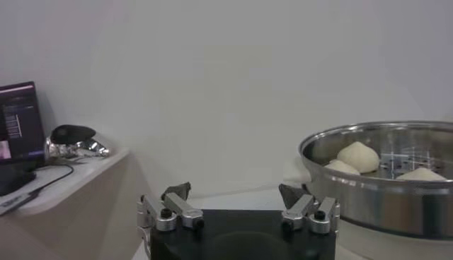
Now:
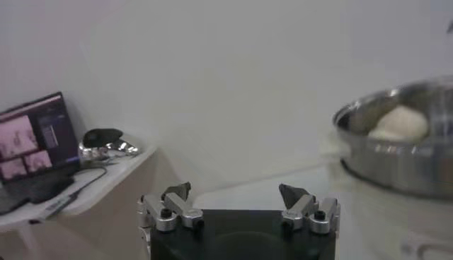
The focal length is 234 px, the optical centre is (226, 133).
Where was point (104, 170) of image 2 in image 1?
[70, 169]
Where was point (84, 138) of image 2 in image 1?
[53, 132]
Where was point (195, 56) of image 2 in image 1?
[179, 68]
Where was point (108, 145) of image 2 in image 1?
[78, 143]
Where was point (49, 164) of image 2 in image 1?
[8, 156]
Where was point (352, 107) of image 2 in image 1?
[318, 136]
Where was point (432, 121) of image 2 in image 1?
[382, 159]
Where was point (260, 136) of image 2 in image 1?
[232, 152]
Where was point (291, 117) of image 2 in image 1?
[264, 138]
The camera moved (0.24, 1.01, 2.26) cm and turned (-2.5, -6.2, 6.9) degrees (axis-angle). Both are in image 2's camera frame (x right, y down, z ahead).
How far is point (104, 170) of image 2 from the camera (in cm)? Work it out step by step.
Same point in image 1: (70, 169)
Lens distortion: small
With the camera's turn undone = (70, 169) rotated by (2.5, 6.2, -6.9) degrees = (109, 172)
Disparity in x = 109 - 104 = 5 px, too small to triangulate
Depth: about 60.4 cm
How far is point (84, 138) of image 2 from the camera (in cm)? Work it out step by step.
Same point in image 1: (53, 132)
Lens distortion: small
With the camera's turn undone = (53, 132) rotated by (2.5, 6.2, -6.9) degrees = (90, 140)
Disparity in x = 90 - 84 = 6 px, too small to triangulate
Depth: about 66.6 cm
